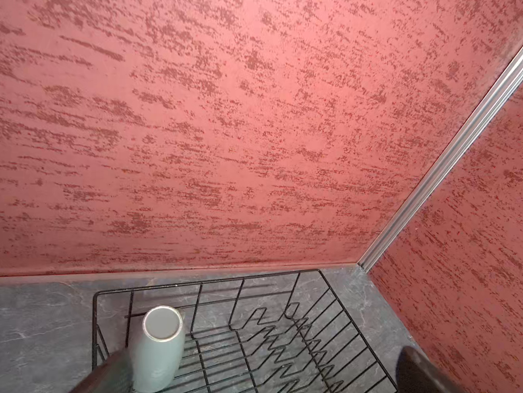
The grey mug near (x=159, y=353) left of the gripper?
yes
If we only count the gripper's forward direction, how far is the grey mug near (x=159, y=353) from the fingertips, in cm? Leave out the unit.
18.1
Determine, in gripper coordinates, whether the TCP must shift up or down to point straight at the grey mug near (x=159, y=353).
down
